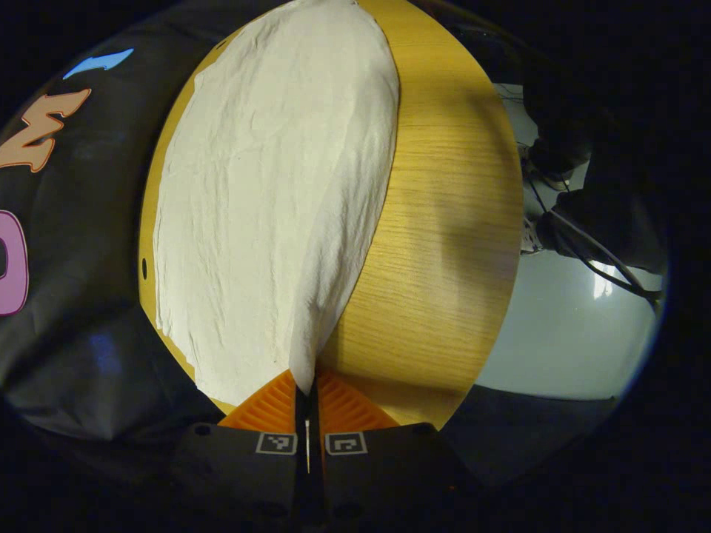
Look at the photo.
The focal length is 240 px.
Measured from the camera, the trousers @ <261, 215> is 144 millimetres away.
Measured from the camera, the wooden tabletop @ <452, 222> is 89 millimetres away.
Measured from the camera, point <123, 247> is 397 millimetres away.
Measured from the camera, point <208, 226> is 181 millimetres away.
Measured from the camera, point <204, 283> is 189 millimetres away.
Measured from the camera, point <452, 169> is 87 millimetres away.
